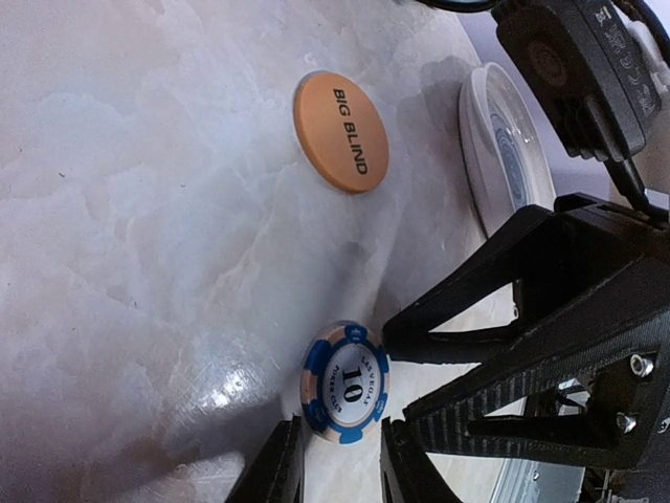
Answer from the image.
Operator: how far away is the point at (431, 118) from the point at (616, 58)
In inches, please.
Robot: 5.2
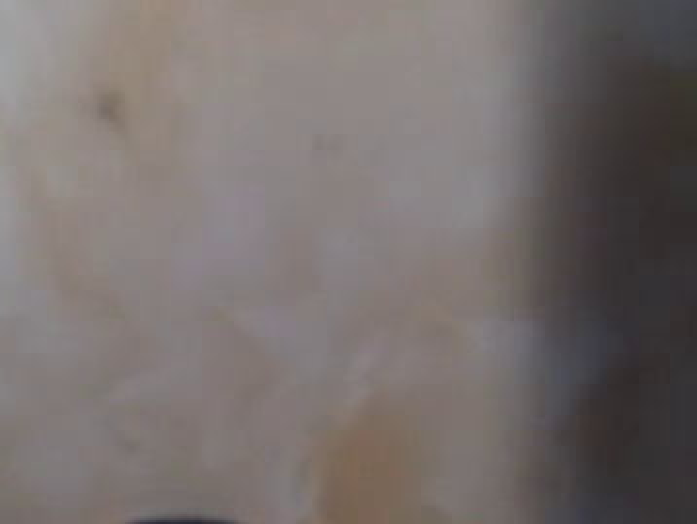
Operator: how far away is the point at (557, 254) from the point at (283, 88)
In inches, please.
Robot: 1.1
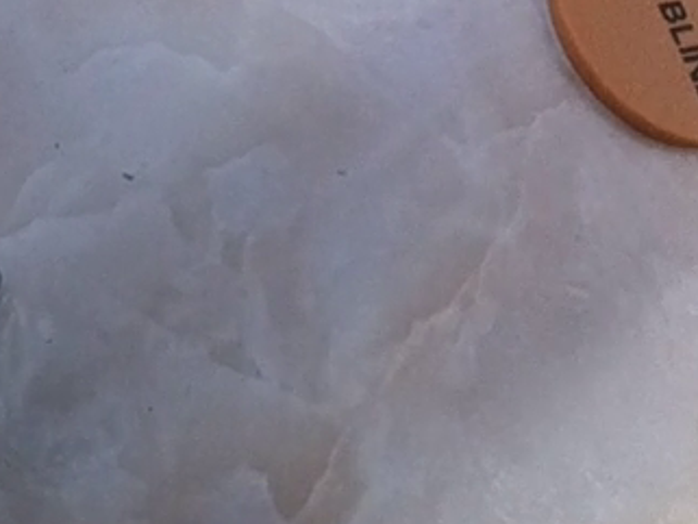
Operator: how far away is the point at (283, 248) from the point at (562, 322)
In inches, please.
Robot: 1.7
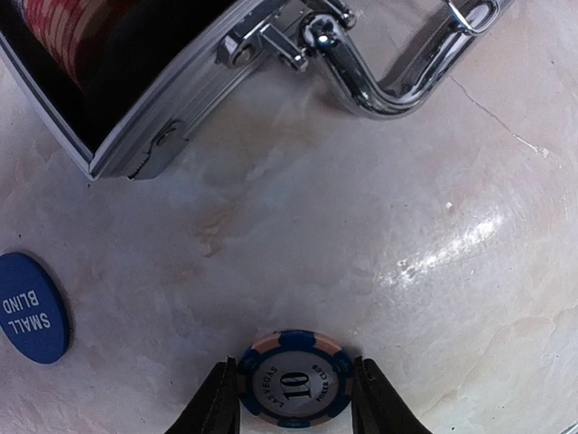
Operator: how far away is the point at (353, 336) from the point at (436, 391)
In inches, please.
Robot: 1.7
